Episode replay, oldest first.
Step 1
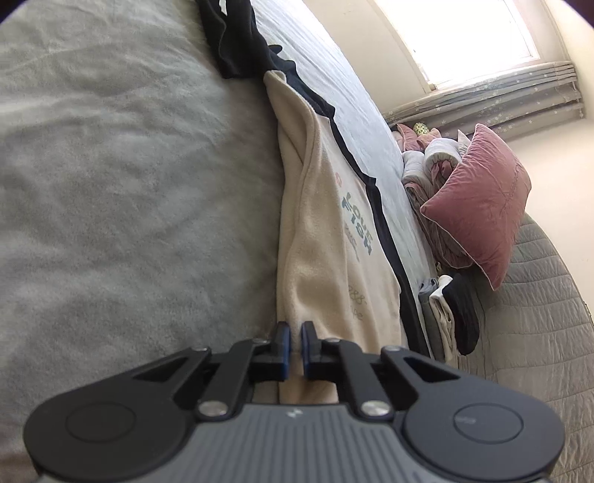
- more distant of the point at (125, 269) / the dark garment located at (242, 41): dark garment located at (242, 41)
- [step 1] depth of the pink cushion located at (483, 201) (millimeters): 770
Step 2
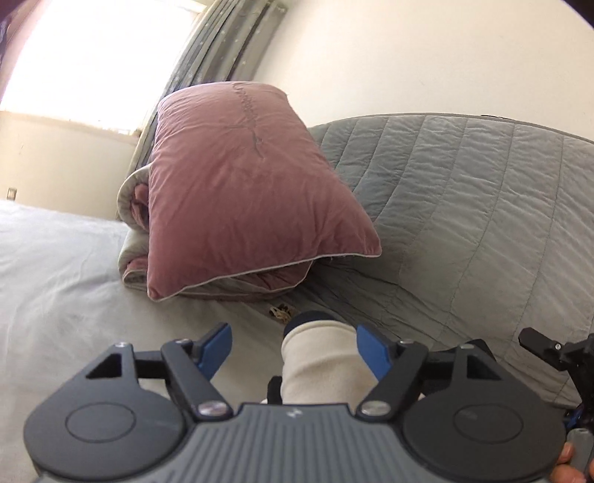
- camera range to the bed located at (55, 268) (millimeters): 410
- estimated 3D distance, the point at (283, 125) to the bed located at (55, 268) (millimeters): 551
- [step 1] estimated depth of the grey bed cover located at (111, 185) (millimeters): 99
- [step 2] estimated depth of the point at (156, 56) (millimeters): 1577
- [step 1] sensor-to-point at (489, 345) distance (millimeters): 773
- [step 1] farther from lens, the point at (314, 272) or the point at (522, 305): point at (522, 305)
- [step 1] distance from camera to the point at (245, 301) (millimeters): 151
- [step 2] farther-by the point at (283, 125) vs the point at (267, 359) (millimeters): 82
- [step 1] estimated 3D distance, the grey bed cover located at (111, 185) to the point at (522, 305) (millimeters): 1233
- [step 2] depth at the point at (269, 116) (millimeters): 505
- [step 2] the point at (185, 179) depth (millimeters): 413
